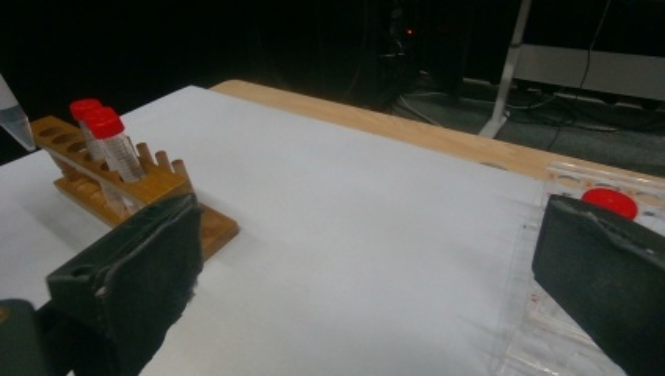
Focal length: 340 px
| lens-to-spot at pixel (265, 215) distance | 0.35 meters |
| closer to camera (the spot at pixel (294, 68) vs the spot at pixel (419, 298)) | the spot at pixel (419, 298) |
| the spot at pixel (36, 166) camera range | 0.45 meters |
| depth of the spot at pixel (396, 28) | 1.92 meters |
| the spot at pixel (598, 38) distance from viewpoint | 1.52 meters |
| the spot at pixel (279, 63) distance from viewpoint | 1.65 meters |
